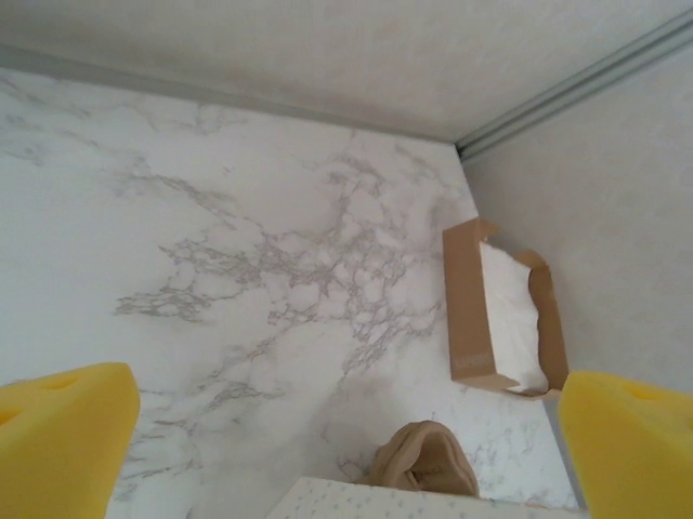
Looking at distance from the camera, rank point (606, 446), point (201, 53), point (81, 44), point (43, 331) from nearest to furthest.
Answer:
1. point (606, 446)
2. point (43, 331)
3. point (81, 44)
4. point (201, 53)

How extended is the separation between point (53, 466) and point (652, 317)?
71.9 centimetres

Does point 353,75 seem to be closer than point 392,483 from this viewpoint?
No

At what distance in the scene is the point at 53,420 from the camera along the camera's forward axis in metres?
0.070

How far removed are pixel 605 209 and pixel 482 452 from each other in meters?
0.398

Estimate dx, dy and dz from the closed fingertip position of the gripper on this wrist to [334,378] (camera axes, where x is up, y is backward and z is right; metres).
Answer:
(-0.079, -0.286, -0.011)

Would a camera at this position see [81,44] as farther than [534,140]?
No

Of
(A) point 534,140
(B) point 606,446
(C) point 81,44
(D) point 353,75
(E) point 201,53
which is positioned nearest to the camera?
(B) point 606,446

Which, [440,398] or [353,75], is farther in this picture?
[440,398]

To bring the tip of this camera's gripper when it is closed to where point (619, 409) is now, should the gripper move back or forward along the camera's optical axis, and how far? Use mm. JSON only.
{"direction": "back", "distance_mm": 20}

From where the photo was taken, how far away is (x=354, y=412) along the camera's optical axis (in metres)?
0.385

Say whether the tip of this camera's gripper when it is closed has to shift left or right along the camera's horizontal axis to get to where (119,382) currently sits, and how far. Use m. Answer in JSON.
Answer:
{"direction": "left", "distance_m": 0.048}

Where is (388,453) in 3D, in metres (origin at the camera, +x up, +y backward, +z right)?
(-0.153, -0.330, 0.034)

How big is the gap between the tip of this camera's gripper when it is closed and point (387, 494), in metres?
0.204

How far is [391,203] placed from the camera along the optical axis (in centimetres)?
52.3

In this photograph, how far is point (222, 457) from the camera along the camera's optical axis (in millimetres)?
292

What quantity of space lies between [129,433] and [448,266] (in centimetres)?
50.0

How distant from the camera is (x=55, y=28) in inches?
11.27

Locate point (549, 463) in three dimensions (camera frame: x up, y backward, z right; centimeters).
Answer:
(-29.5, -60.2, 29.3)

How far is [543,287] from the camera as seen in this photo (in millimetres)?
670

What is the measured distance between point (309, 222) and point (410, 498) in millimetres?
258

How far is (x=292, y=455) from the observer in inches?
12.99

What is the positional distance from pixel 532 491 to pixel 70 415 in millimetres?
623

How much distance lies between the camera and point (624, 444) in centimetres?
7.5

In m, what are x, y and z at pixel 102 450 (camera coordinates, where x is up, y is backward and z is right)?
(-0.038, -0.083, -0.048)

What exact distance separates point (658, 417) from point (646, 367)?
0.673 m

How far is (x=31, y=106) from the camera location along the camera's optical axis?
276 mm
